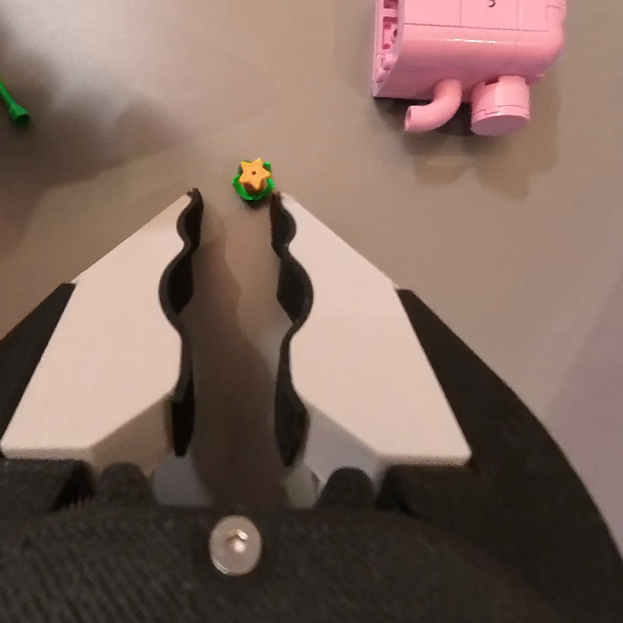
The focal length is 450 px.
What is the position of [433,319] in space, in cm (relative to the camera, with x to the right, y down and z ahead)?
(2.2, 0.0, 9.3)

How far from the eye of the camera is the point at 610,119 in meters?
0.167

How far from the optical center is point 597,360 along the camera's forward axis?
0.168m

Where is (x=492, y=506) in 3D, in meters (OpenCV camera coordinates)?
(0.022, 0.023, 0.067)

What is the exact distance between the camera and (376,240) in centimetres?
15.7

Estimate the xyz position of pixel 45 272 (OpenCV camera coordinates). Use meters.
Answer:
(-0.093, -0.015, 0.142)

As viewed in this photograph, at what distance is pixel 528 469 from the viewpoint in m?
0.072

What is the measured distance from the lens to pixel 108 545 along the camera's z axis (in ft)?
0.170

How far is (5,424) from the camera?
0.208ft

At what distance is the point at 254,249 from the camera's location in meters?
0.152

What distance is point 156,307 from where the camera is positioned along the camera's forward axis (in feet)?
0.278

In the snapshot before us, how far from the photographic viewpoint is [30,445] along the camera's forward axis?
0.203 feet
